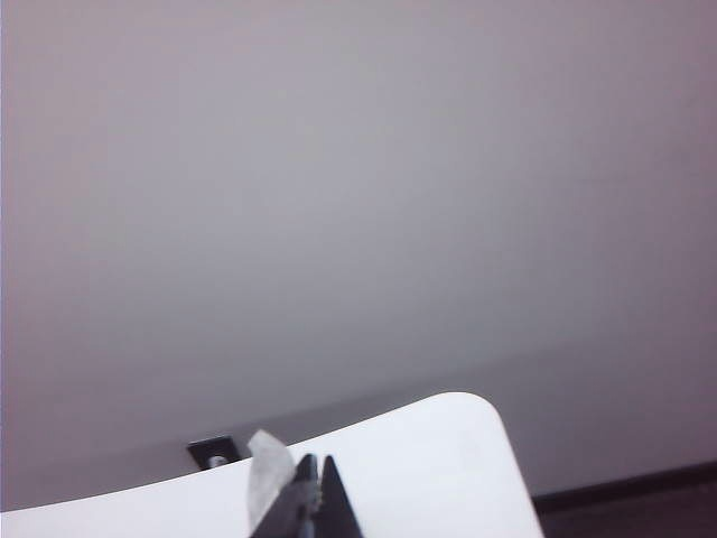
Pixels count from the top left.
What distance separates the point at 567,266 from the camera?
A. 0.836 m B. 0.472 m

A

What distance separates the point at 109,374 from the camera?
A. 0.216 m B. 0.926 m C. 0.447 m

B

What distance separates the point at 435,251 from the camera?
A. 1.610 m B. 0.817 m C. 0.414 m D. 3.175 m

B

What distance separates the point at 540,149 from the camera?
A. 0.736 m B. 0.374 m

A

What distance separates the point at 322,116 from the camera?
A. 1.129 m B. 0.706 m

B

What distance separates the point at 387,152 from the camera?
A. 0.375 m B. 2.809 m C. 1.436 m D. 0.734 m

D

